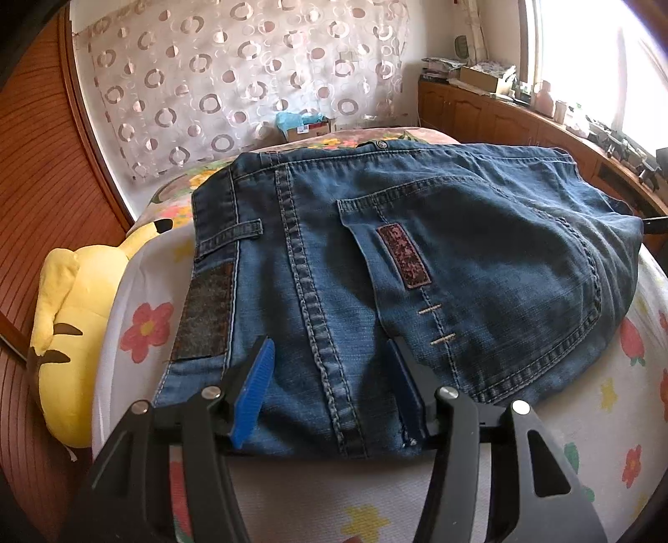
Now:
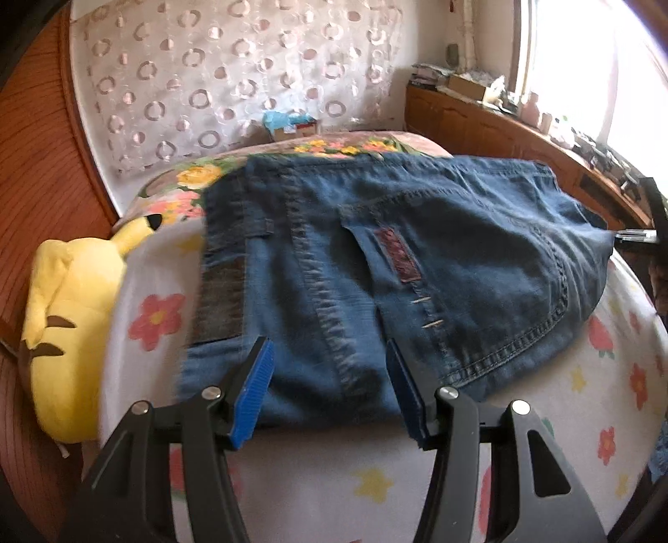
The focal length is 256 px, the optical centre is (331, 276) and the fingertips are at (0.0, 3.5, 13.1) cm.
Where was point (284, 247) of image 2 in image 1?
[276, 250]
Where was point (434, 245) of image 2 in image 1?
[447, 241]
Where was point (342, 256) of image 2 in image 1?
[340, 259]
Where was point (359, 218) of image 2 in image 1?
[360, 214]
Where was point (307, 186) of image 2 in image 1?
[302, 181]
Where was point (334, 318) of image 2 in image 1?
[326, 337]
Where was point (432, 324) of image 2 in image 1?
[442, 339]
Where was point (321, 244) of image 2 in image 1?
[317, 245]
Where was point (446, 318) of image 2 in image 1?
[460, 331]
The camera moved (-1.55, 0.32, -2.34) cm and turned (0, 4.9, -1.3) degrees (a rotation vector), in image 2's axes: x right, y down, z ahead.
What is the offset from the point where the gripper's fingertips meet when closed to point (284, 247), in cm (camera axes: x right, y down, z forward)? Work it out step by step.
Match in image 1: (276, 250)
Lens distortion: small
Corrected for the turn = (276, 250) rotated by (0, -4.9, 1.3) degrees = (253, 248)
Parallax in x = 253 - 284 = -31 px
Pixels from centre = 253 - 331 = -78 px
Depth = (focal length * move right - pixels from centre * move ahead) / parallax = (256 * (-1.55) - (-78) * (-2.34)) / (-31) = (-396.8 - 182.52) / (-31) = -579.32 / (-31) = 18.7 cm
Right of the camera = (x - centre x) * depth / focal length = (284 - 331) * 18.7 / 256 = -3.4 cm
Down from the camera = (y - centre y) * depth / focal length = (247 - 276) * 18.7 / 256 = -2.1 cm
From the fingertips = (right, down, depth) - fingertips = (-3.4, -2.1, 18.7) - (0.0, 3.5, 13.1) = (-3.4, -5.6, 5.6) cm
Between the fingers? no
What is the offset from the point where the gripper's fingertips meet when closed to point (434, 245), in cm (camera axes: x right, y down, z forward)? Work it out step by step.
Match in image 1: (447, 241)
Lens distortion: too large to triangulate
Depth ≈ 17.8 cm
Right of the camera ≈ 7.7 cm
Down from the camera ≈ -2.3 cm
From the fingertips = (right, down, depth) - fingertips = (7.7, -2.3, 17.8) - (0.0, 3.5, 13.1) = (7.7, -5.8, 4.7) cm
Between the fingers? no
